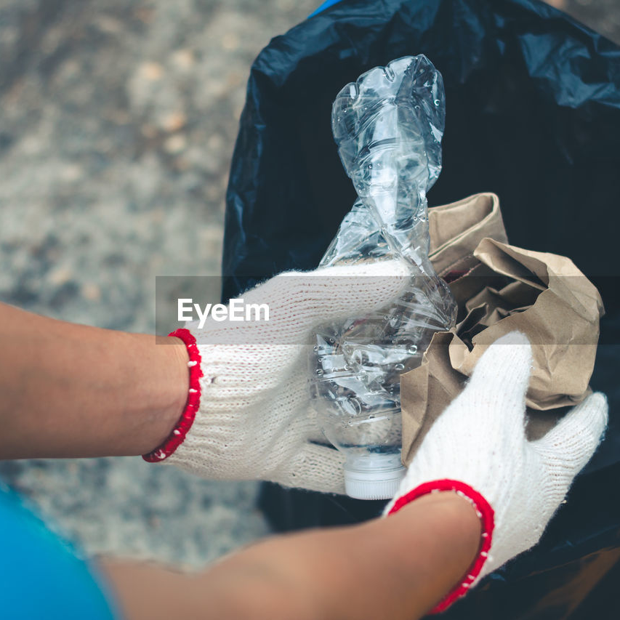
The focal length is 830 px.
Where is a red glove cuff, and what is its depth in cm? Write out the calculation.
Position in the image: (483, 539)
Edges: (446, 480), (471, 584)
Apparent size = √((471 - 446)² + (584 - 480)²) = 107 px
True size ≈ 4.5 cm
Distance = focal length · true size / apparent size = 830 · 4.5 / 107 = 34.9 cm
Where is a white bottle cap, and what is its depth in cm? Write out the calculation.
Position in the image: (373, 476)
Edges: (344, 480), (404, 471)
Apparent size = √((404 - 344)² + (480 - 471)²) = 61 px
True size ≈ 3.1 cm
Distance = focal length · true size / apparent size = 830 · 3.1 / 61 = 42.2 cm
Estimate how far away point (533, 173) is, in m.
0.530
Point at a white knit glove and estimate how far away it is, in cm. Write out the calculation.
Position in the image: (503, 458)
Edges: (447, 606), (528, 341)
Apparent size = √((528 - 447)² + (606 - 341)²) = 277 px
True size ≈ 12.7 cm
Distance = focal length · true size / apparent size = 830 · 12.7 / 277 = 38.1 cm
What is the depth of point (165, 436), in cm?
41.7
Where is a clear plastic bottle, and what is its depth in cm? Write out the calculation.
Position in the image: (384, 230)
Edges: (361, 498), (402, 59)
Apparent size = √((402 - 361)² + (498 - 59)²) = 441 px
True size ≈ 24.5 cm
Distance = focal length · true size / apparent size = 830 · 24.5 / 441 = 46.1 cm
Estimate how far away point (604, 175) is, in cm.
49.3
